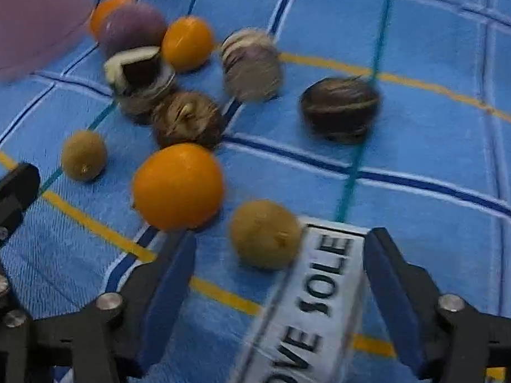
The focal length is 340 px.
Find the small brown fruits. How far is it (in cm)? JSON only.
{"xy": [265, 234], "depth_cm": 12.4}
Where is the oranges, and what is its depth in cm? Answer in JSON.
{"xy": [178, 184], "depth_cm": 13.3}
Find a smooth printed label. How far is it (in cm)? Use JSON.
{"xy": [301, 329], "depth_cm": 11.4}
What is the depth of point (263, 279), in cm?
13.0
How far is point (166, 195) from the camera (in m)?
0.13
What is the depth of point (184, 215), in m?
0.13
